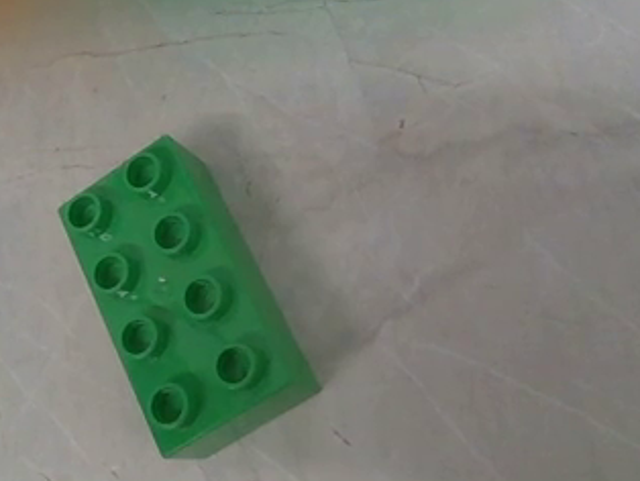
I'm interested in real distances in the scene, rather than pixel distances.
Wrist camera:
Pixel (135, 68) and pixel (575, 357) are 13.1 cm apart.
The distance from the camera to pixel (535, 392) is 15.9 cm.
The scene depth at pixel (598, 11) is 17.5 cm.
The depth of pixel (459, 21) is 18.5 cm.
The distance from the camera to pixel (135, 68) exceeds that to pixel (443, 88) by 2.8 cm.
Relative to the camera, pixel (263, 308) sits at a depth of 16.6 cm.
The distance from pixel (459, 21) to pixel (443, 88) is 1.7 cm.
